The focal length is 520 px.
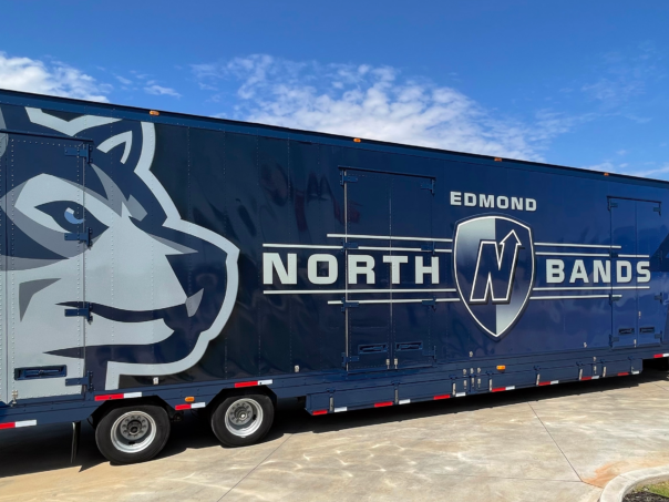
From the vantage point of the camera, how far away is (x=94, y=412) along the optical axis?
6.51 meters

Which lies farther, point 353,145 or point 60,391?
point 353,145

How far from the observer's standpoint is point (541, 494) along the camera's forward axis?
519 centimetres

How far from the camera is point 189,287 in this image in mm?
6792

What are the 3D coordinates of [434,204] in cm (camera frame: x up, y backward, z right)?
(74, -835, 164)

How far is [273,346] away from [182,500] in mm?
2318

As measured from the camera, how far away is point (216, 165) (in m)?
7.05

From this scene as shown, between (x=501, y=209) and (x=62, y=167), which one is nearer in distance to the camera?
(x=62, y=167)

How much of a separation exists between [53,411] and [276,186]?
394 cm

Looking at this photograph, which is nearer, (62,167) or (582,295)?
(62,167)

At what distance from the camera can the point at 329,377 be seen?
7.52 meters

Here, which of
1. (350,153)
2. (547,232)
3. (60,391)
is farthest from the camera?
(547,232)

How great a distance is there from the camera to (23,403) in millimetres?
6096

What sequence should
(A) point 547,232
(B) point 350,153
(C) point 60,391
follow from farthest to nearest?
(A) point 547,232
(B) point 350,153
(C) point 60,391

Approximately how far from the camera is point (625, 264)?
1005 centimetres

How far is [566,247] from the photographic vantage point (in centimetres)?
942

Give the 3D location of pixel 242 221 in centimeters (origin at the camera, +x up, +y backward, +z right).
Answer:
(39, -712, -123)

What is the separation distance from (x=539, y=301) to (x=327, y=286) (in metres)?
4.12

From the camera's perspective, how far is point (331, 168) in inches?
302

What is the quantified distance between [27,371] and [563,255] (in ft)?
28.1

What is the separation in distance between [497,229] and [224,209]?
4.64 m

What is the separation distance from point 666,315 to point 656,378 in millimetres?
2002

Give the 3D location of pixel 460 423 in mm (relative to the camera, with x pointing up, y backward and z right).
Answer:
(-2831, -8164, 2069)
